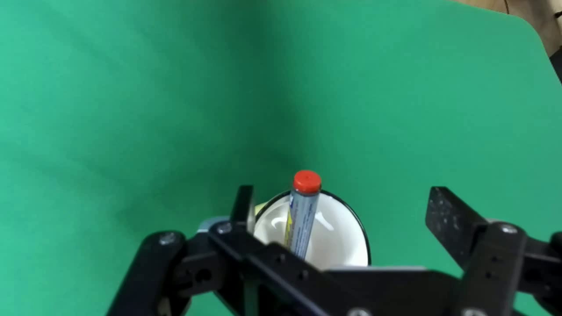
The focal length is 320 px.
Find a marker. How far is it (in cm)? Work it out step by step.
Location: (304, 215)
Edges: (288, 211), (314, 216)
Apparent size = √((314 − 288)² + (216 − 211)²) = 26 px
True size ≈ 1.7 cm
Depth = focal length × true size / apparent size = 320 × 1.7 / 26 = 20.9 cm
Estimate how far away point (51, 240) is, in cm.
22.7
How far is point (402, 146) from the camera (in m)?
0.368
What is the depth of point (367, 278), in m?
0.092
